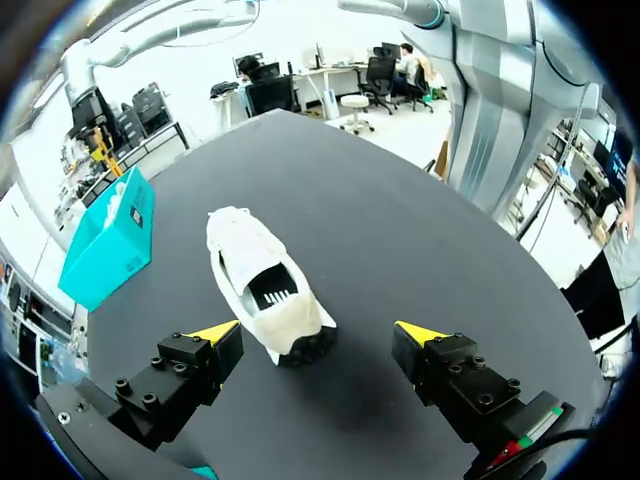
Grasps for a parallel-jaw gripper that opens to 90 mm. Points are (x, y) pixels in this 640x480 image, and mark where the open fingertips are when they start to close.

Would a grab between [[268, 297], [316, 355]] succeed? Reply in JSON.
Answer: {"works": true}

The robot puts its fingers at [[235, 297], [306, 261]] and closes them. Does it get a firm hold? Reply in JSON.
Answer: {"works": false, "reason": "misses"}

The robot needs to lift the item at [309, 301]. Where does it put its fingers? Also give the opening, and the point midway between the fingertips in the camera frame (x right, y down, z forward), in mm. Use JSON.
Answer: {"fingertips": [[243, 329], [324, 295]], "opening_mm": 85, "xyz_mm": [-33, 65, 191]}

